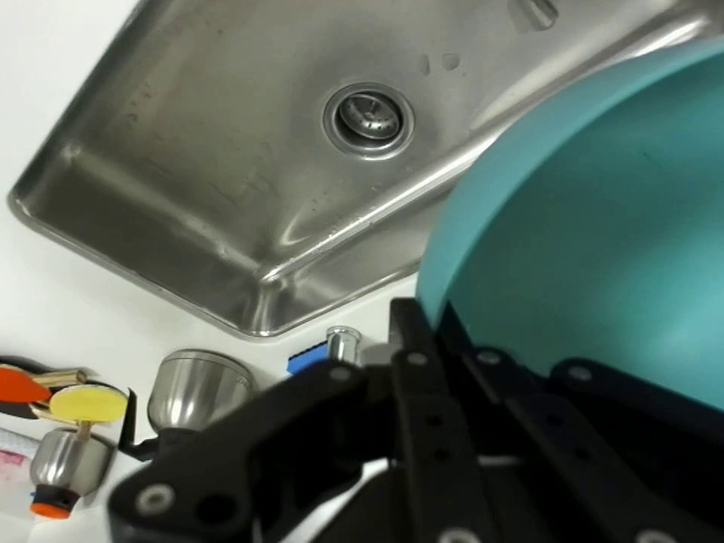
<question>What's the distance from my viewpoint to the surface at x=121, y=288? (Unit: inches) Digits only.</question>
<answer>32.9</answer>
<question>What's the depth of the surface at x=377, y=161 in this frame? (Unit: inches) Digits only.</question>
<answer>30.3</answer>
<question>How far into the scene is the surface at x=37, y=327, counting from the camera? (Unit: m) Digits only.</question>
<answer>0.958</answer>
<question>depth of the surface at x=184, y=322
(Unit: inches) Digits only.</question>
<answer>35.4</answer>
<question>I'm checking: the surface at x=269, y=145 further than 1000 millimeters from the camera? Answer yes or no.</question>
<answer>No</answer>
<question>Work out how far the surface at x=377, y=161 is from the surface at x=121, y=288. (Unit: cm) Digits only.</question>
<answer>43.8</answer>
